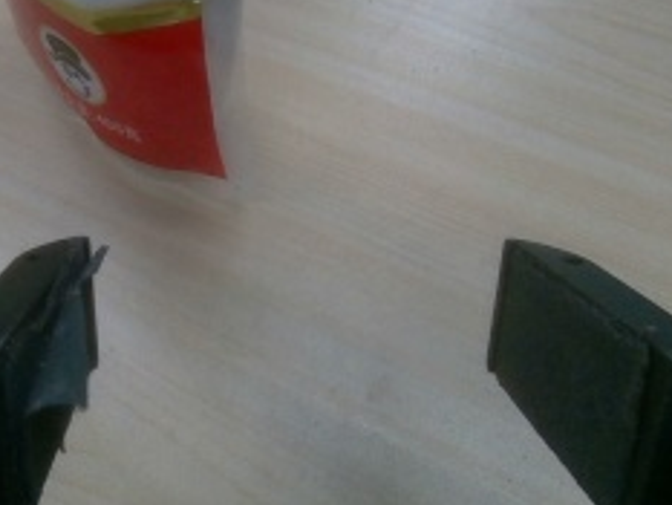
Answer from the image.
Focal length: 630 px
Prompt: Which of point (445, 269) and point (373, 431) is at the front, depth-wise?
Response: Closer: point (373, 431)

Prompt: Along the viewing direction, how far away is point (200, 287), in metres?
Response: 0.158 meters from the camera.

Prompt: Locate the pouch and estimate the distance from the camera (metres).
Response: (122, 47), 0.124 meters

